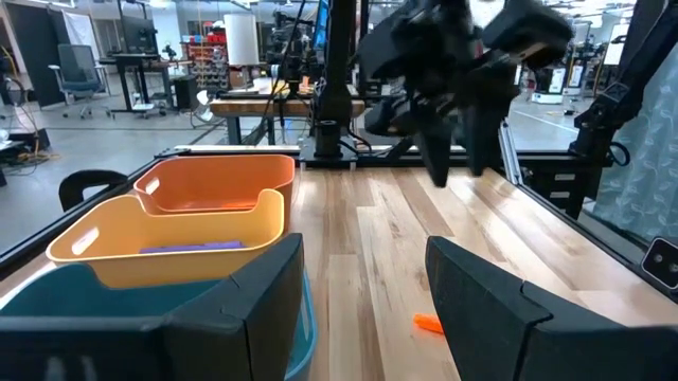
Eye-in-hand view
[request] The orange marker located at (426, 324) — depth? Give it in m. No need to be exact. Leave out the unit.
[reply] 0.33
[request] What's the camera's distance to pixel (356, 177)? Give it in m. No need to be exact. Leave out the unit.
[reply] 0.71
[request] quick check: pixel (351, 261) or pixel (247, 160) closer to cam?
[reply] pixel (351, 261)
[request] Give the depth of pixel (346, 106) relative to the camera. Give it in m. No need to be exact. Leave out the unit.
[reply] 0.70
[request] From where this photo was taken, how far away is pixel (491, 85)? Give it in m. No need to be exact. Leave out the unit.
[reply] 0.27
